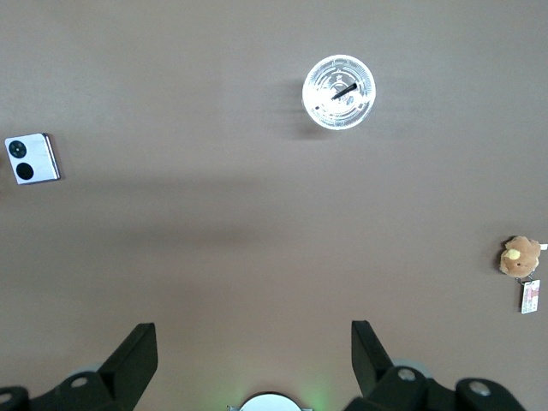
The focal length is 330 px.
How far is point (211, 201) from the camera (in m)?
0.630
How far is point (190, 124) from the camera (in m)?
0.598
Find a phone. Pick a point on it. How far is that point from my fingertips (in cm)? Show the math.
Where the fingertips would meet: pixel (254, 327), depth ≈ 16.4 cm
Phone: pixel (32, 158), depth ≈ 60.7 cm
Forward = object depth - fingertip depth = 60.7 - 16.4 = 44.3 cm
Right of the fingertips ≈ -44.1 cm
Down from the fingertips ≈ -14.9 cm
Straight-line distance = sqrt(forward^2 + right^2 + down^2) = sqrt(44.3^2 + (-44.1)^2 + (-14.9)^2) = 64.3 cm
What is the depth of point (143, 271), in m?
0.668
